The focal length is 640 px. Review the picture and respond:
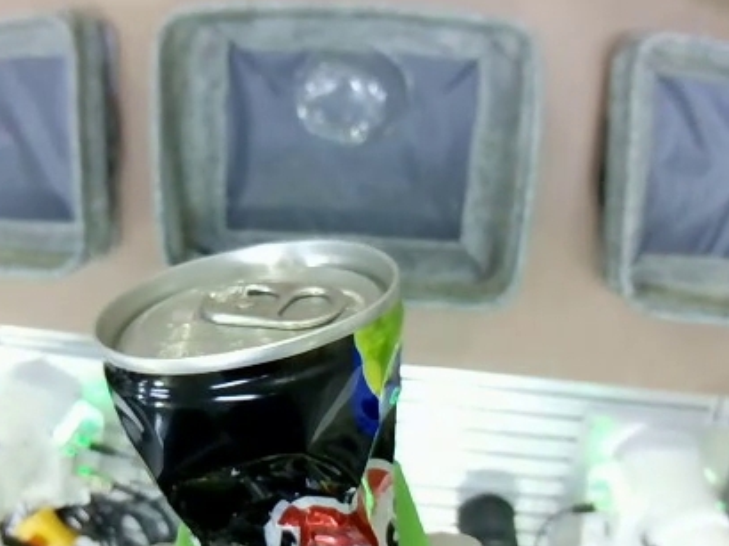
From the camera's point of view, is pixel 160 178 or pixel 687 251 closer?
pixel 160 178

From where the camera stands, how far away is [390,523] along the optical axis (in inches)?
4.68

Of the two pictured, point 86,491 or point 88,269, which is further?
point 86,491

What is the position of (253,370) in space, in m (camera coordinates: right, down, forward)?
(-0.019, 0.016, 0.108)

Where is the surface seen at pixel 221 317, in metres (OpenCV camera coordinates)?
(-0.028, 0.009, 0.127)

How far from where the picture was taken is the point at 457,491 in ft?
2.65

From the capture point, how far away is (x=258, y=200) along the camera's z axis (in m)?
0.56

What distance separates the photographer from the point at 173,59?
48.4 cm

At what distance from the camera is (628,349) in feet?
1.92

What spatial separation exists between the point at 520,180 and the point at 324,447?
405mm

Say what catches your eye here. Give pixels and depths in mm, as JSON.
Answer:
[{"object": "can", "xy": [253, 397], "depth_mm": 109}]

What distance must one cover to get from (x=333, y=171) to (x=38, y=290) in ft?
1.06

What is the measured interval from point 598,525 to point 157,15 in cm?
76.4

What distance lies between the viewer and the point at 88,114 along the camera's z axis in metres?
0.49

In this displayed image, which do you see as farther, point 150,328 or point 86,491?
point 86,491

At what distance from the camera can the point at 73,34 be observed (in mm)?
450

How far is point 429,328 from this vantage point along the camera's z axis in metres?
0.59

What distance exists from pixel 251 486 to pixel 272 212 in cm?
46.1
